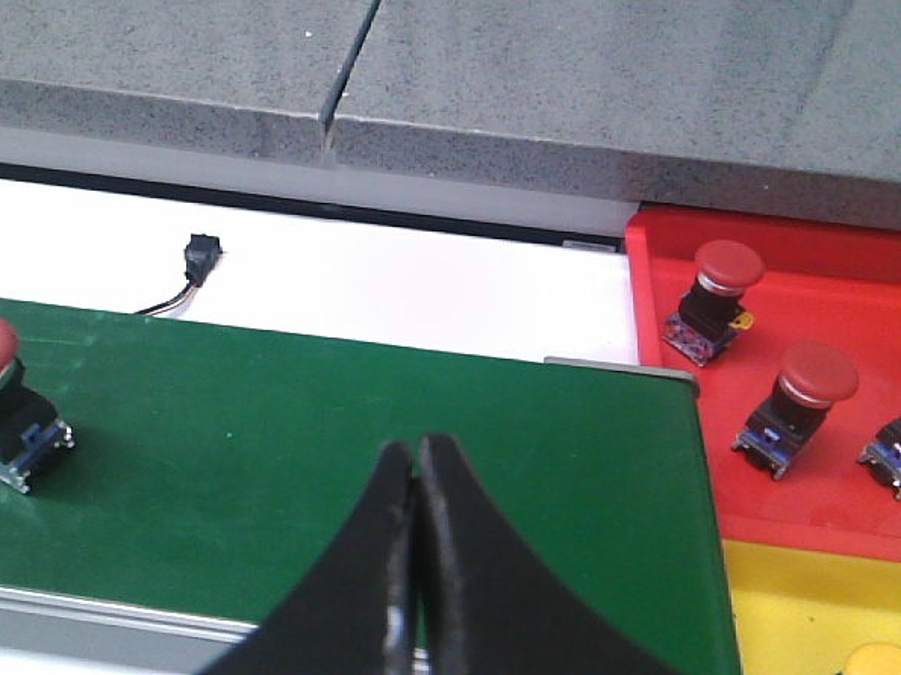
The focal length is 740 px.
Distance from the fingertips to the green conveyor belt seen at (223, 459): 24 cm.
